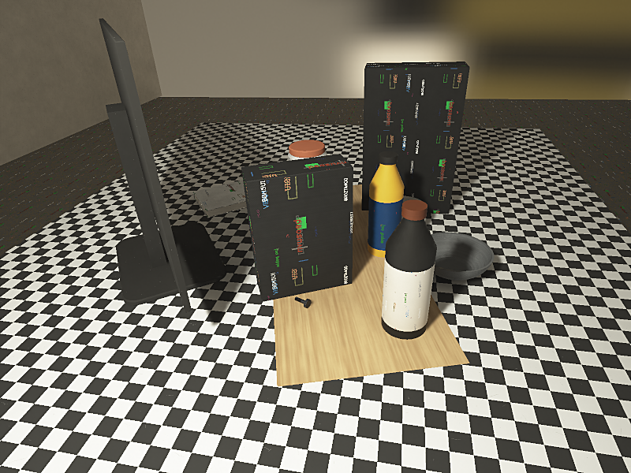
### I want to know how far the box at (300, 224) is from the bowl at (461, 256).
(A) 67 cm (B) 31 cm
B

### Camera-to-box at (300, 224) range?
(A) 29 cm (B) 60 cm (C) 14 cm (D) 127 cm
B

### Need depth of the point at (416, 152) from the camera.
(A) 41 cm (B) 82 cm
B

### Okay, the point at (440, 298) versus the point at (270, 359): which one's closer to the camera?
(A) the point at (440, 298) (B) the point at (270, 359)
B

